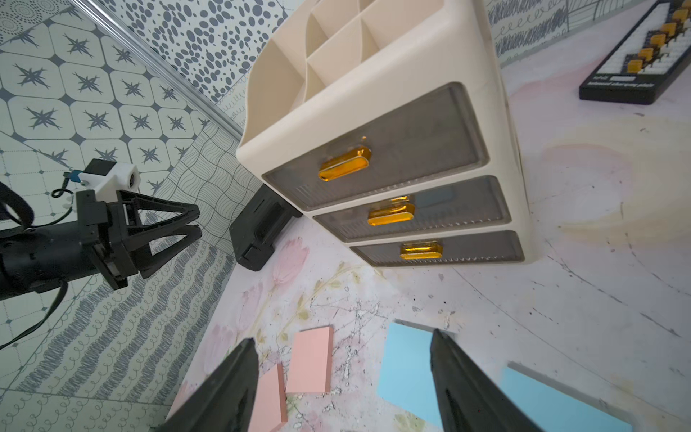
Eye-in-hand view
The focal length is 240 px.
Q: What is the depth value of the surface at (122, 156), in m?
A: 0.572
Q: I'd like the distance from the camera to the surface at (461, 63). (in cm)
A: 11.9
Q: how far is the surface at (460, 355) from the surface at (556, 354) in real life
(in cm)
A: 21.6
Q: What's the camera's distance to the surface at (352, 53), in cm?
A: 19.3
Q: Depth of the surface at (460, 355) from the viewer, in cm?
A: 7.8
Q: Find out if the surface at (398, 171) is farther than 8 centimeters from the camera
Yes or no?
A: Yes
